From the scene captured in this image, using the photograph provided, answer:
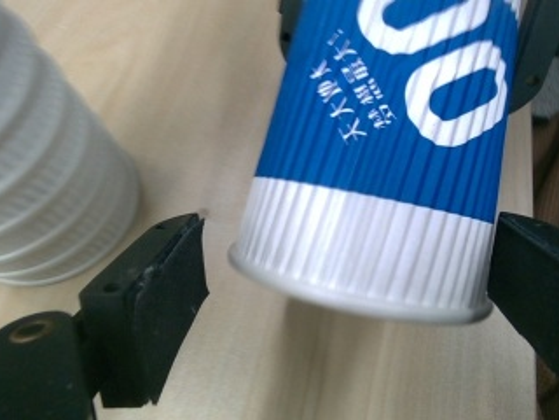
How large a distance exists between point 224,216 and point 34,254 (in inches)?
2.93

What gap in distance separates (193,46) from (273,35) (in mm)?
48

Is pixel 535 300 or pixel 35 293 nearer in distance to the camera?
pixel 535 300

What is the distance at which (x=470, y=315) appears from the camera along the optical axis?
8.1 centimetres

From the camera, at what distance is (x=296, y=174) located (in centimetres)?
8.5

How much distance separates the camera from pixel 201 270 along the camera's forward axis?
0.098m

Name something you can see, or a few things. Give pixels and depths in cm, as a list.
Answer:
- cup [374,174]: 7.9 cm

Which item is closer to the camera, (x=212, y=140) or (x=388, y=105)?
(x=388, y=105)

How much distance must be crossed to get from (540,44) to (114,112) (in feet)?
0.640

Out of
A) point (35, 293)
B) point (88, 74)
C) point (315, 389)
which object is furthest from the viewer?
point (88, 74)

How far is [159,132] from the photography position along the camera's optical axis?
203 mm

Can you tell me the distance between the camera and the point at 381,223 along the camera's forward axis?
78 mm

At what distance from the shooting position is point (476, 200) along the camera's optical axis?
8.1 cm

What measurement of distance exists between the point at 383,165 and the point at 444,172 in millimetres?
13

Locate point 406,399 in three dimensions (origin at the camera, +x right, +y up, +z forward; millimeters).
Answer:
(49, -73, 141)

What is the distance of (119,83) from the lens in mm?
219

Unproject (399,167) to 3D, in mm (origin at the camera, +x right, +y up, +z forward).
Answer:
(25, 9, 78)

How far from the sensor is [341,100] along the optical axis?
8.3 cm
